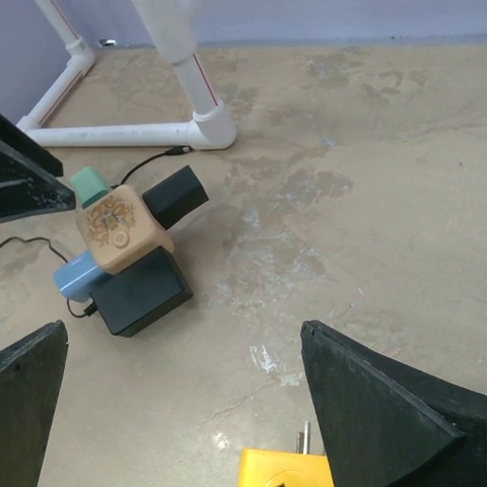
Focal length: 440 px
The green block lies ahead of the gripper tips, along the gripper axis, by 23 cm.
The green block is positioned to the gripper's left.
